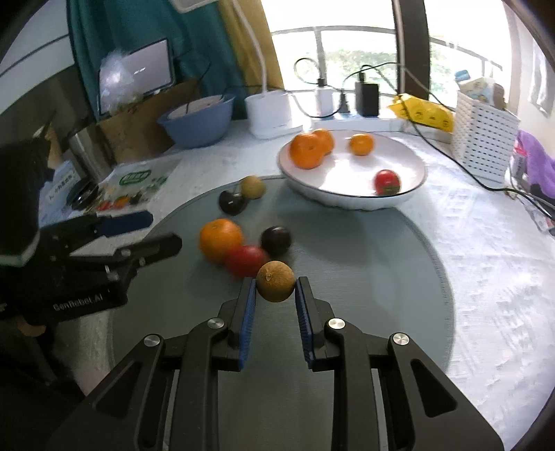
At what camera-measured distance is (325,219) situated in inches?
7.89

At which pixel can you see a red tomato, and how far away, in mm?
[247,260], 149 mm

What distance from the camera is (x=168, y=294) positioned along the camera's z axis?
0.547ft

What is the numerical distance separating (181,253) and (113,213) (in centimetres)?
19.7

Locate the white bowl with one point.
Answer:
[409,187]

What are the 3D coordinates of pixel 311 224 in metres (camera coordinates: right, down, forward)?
(0.035, -0.002, 0.198)

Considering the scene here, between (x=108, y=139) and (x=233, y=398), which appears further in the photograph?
(x=108, y=139)

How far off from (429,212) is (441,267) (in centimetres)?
7.3

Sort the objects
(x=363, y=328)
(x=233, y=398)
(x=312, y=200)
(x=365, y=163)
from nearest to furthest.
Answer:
(x=233, y=398), (x=363, y=328), (x=312, y=200), (x=365, y=163)

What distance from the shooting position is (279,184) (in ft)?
0.833

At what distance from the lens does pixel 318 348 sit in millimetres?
69

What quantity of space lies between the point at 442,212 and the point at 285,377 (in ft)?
0.718

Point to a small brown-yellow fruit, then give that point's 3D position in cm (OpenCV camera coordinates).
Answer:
(275, 281), at (0.1, 3.0, 11.5)

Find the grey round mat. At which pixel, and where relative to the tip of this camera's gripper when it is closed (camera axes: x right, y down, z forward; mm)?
(364,277), offset (68, 2, 21)

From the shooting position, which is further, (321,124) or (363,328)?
(321,124)

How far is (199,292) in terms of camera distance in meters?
0.165

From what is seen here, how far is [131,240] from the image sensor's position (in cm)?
22.9

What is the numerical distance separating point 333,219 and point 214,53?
18.54 inches

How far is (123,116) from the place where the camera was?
0.321 metres

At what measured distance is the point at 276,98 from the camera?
1.172ft

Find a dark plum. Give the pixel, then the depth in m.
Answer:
[276,240], 0.166 m

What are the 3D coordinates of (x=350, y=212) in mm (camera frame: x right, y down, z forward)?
(75, -15, 201)
